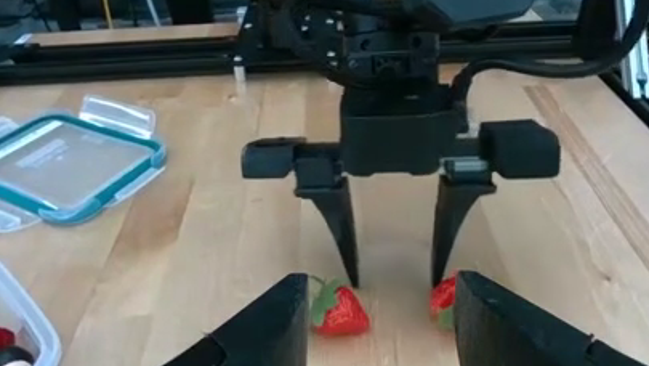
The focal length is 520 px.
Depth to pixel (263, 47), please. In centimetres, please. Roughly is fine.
63 centimetres

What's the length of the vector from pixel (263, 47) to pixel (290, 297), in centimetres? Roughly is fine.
57 centimetres

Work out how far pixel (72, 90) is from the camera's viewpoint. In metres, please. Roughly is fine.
0.60 metres

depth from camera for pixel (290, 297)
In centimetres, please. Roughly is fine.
9 centimetres

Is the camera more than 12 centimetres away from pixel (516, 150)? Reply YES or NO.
YES

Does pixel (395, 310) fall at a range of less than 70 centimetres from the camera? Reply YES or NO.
YES

